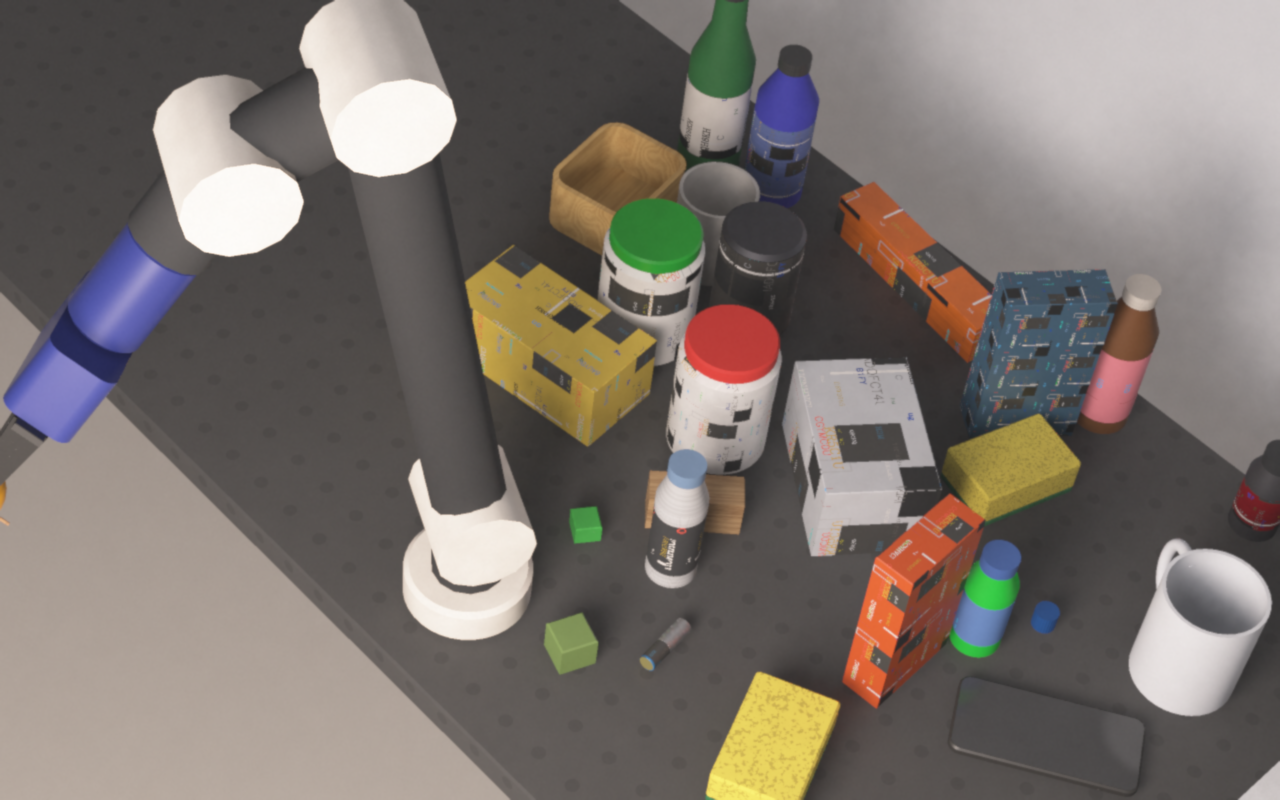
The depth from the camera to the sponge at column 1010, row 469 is 2.0 metres.
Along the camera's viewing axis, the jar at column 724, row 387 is 2.0 metres out.
